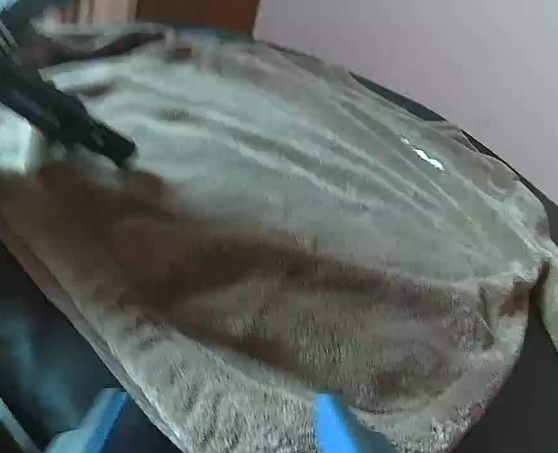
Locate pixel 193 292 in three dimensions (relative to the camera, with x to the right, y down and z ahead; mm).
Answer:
(-39, 30, 174)

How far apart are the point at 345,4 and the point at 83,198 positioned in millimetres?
1710

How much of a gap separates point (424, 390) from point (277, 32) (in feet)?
6.119

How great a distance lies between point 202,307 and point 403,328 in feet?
0.350

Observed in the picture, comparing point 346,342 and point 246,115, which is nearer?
point 346,342

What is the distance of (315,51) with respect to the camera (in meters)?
1.707

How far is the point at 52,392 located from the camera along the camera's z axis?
12.7 centimetres

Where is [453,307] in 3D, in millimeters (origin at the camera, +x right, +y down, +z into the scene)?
(108, 45, 218)

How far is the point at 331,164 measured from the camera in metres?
0.312

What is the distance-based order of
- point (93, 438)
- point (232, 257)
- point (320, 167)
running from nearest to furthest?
point (93, 438), point (232, 257), point (320, 167)

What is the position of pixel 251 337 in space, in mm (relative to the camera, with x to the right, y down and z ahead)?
(-11, 48, 165)

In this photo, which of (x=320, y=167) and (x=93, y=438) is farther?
(x=320, y=167)

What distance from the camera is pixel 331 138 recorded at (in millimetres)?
352

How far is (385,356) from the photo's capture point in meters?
0.179

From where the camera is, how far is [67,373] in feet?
0.435

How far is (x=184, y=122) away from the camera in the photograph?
0.301m

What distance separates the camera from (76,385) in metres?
0.130

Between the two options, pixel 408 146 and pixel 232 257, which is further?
pixel 408 146

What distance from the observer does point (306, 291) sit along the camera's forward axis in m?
0.196

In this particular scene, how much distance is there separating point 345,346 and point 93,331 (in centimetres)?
11.4

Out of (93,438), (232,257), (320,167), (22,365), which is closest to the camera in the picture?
(93,438)

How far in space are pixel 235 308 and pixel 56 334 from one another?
82 millimetres
